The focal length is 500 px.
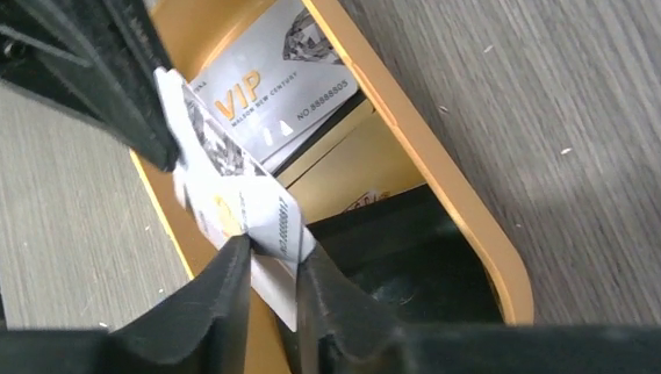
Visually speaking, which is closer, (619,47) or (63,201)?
(619,47)

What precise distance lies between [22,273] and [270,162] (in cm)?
24.0

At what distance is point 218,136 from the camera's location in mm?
126

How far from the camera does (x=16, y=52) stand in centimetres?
15.7

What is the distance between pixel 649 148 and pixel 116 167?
0.820 feet

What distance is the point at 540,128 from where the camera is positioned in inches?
6.72

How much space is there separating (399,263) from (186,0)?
5.35 inches

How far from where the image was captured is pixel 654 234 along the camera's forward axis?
0.511 feet

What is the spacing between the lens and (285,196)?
12.3 centimetres

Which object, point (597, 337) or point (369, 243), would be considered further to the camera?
point (369, 243)

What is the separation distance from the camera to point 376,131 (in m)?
0.19

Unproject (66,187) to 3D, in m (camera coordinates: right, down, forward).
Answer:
(-0.168, 0.000, 0.305)

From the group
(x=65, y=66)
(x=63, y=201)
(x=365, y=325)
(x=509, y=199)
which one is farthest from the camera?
(x=63, y=201)

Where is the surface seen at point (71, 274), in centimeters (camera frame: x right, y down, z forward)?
(-16.4, 5.6, 30.2)

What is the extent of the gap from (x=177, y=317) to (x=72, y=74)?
0.10 m

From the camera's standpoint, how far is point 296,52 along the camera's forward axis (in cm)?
19.9

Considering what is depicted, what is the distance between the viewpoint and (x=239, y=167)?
0.13 metres

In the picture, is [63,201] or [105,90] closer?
[105,90]

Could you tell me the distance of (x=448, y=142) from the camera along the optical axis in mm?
186

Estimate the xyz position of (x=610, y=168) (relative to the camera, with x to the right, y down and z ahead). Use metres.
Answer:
(0.085, -0.005, 0.161)

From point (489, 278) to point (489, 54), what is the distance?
76mm

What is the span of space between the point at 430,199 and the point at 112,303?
0.673ft

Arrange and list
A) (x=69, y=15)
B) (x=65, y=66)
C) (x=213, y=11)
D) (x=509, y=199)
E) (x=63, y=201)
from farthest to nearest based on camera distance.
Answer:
(x=63, y=201) > (x=213, y=11) > (x=509, y=199) > (x=65, y=66) > (x=69, y=15)
